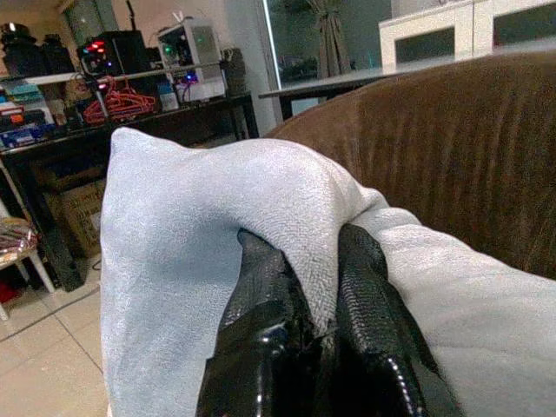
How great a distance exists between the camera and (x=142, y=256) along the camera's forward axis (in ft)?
0.38

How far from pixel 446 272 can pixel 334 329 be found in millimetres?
50

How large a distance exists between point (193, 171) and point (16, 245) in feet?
5.74

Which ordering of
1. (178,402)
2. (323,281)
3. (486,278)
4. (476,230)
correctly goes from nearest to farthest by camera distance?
1. (323,281)
2. (486,278)
3. (178,402)
4. (476,230)

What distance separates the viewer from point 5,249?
4.780ft

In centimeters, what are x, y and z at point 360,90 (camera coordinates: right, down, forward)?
(18.4, -25.7, 79.3)

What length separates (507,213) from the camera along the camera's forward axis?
541mm

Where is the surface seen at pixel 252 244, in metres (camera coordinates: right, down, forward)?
(-0.006, 0.009, 0.081)

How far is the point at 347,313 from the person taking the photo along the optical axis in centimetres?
6.1

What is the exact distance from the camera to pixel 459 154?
0.60 meters

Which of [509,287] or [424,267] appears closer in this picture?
[509,287]

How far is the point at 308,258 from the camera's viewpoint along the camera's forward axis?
0.07 meters

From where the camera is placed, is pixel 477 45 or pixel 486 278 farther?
pixel 477 45

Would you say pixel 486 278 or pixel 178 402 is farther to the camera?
pixel 178 402

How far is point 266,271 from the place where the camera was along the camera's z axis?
0.224 feet

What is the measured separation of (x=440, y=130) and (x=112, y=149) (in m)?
0.60

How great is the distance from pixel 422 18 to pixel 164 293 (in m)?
1.50

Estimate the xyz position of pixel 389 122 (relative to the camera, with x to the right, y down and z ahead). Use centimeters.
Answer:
(22.5, -16.6, 71.2)

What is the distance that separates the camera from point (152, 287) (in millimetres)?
116

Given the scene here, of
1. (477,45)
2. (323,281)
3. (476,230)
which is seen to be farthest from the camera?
(477,45)

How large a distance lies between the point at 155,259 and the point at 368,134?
684 millimetres

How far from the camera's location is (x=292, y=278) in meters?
0.07

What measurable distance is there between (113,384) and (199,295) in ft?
0.16
